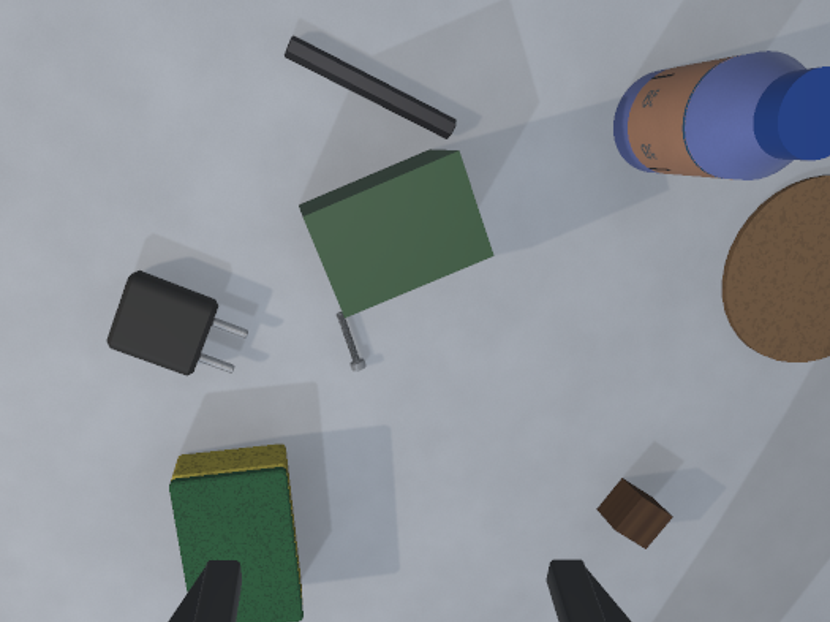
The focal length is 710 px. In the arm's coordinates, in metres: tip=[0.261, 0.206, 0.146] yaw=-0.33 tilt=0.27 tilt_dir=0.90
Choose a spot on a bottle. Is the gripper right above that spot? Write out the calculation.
Bottle: at (734, 116)
Spot straight below the gripper: (325, 322)
Offset right in the image ≈ 0.144 m
Offset up in the image ≈ 0.095 m
Image right, in the arm's axes = (cos(yaw), sin(yaw)) = (cos(-0.33), sin(-0.33)) = (0.946, -0.324)
Image up, in the arm's axes = (-sin(yaw), cos(yaw)) = (0.324, 0.946)
Move = offset right × image right + offset up × image up = 0.144 × (0.946, -0.324) + 0.095 × (0.324, 0.946) = (0.167, 0.043) m
Goal = tip + move = (0.261, 0.206) + (0.167, 0.043) = (0.428, 0.249) m
Length of the move = √(0.167² + 0.043²) = 0.172 m
Lined up (within 0.02 m)? 0.172 ≥ 0.02, so no
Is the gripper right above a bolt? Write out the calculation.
Bolt: at (351, 345)
Spot straight below the gripper: (325, 322)
Offset right in the image ≈ 0.013 m
Offset up in the image ≈ -0.010 m
Image right, in the arm's axes = (cos(yaw), sin(yaw)) = (cos(-0.33), sin(-0.33)) = (0.946, -0.324)
Image up, in the arm's axes = (-sin(yaw), cos(yaw)) = (0.324, 0.946)
Move = offset right × image right + offset up × image up = 0.013 × (0.946, -0.324) + (-0.010) × (0.324, 0.946) = (0.009, -0.014) m
Goal = tip + move = (0.261, 0.206) + (0.009, -0.014) = (0.270, 0.192) m
Length of the move = √(0.009² + (-0.014)²) = 0.017 m
Lined up (within 0.02 m)? 0.017 < 0.02, so yes
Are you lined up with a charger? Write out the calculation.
Charger: at (166, 325)
Spot straight below the gripper: (325, 322)
Offset right in the image ≈ -0.075 m
Offset up in the image ≈ 0.005 m
Image right, in the arm's axes = (cos(yaw), sin(yaw)) = (cos(-0.33), sin(-0.33)) = (0.946, -0.324)
Image up, in the arm's axes = (-sin(yaw), cos(yaw)) = (0.324, 0.946)
Move = offset right × image right + offset up × image up = -0.075 × (0.946, -0.324) + 0.005 × (0.324, 0.946) = (-0.069, 0.029) m
Goal = tip + move = (0.261, 0.206) + (-0.069, 0.029) = (0.192, 0.235) m
Length of the move = √((-0.069)² + 0.029²) = 0.075 m
Lined up (within 0.02 m)? 0.075 ≥ 0.02, so no
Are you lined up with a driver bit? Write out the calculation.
Driver bit: at (370, 87)
Spot straight below the gripper: (325, 322)
Offset right in the image ≈ 0.021 m
Offset up in the image ≈ 0.109 m
Image right, in the arm's axes = (cos(yaw), sin(yaw)) = (cos(-0.33), sin(-0.33)) = (0.946, -0.324)
Image up, in the arm's axes = (-sin(yaw), cos(yaw)) = (0.324, 0.946)
Move = offset right × image right + offset up × image up = 0.021 × (0.946, -0.324) + 0.109 × (0.324, 0.946) = (0.055, 0.096) m
Goal = tip + move = (0.261, 0.206) + (0.055, 0.096) = (0.316, 0.302) m
Length of the move = √(0.055² + 0.096²) = 0.111 m
Lined up (within 0.02 m)? 0.111 ≥ 0.02, so no
